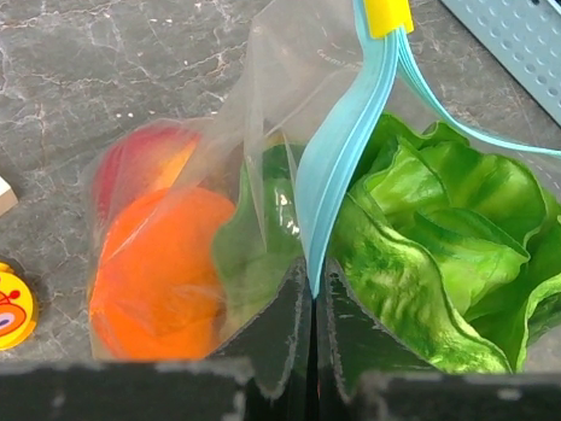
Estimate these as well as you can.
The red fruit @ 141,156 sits 327mm from the camera.
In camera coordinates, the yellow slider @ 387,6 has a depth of 126mm.
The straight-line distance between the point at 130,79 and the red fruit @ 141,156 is 60mm.
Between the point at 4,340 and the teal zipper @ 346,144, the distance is 219mm.
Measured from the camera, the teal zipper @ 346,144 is 130mm away.
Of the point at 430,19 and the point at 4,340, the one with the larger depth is the point at 430,19.
